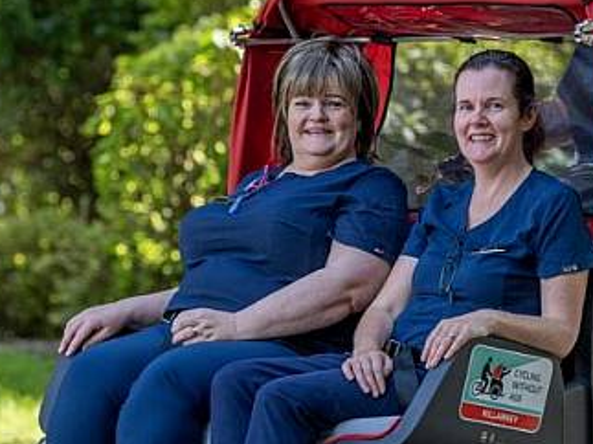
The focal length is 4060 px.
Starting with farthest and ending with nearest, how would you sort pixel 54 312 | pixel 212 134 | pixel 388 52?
pixel 54 312 > pixel 212 134 > pixel 388 52

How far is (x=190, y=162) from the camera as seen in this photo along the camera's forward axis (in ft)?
79.9

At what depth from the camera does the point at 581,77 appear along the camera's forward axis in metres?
10.2

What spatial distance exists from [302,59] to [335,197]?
37cm

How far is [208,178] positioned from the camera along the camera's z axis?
23507 mm

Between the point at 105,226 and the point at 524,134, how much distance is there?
1753 centimetres

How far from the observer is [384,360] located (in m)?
9.43

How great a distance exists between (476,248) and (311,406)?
28.5 inches

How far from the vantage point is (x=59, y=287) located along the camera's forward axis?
90.7ft

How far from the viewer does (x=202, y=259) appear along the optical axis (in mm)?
10348

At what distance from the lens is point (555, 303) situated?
946 cm

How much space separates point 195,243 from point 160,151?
1401 cm

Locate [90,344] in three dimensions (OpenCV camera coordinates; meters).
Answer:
(-0.52, 0.31, 10.21)

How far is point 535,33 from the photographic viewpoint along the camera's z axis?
10.3m

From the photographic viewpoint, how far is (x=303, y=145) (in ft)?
33.6

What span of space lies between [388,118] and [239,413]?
201cm

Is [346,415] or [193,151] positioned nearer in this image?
[346,415]

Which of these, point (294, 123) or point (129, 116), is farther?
point (129, 116)

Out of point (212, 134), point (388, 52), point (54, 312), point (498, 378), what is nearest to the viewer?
point (498, 378)

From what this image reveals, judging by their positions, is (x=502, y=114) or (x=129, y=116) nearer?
(x=502, y=114)

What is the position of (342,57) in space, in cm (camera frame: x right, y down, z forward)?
(12, -42, 1026)

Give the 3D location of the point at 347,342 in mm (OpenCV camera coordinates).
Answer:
(129, 302, 10176)

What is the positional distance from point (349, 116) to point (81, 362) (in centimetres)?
102
